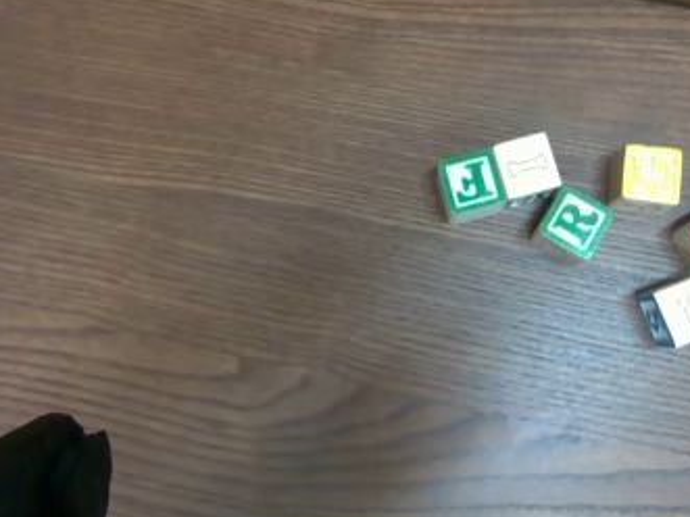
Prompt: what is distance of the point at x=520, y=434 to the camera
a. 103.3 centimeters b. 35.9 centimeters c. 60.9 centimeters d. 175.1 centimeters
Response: b.

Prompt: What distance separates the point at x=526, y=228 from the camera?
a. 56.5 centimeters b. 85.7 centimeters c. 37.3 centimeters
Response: c.

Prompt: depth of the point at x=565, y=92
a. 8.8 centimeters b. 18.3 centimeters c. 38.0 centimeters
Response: c.

